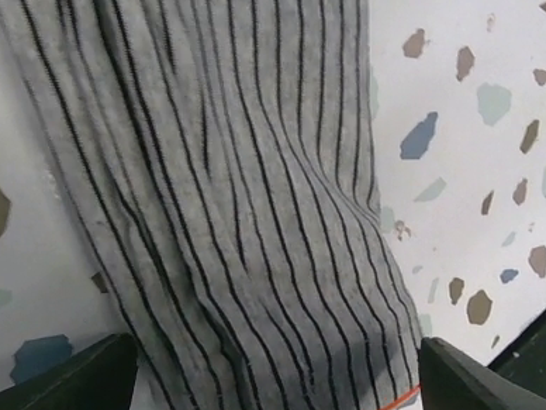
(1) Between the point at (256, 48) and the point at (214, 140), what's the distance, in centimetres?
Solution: around 2.8cm
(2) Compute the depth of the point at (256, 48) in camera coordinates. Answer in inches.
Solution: around 5.6in
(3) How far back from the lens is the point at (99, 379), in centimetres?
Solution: around 12.1cm
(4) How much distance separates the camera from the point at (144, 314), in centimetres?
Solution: around 14.1cm
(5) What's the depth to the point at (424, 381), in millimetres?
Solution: around 138mm
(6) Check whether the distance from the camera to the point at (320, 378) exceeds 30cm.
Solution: no
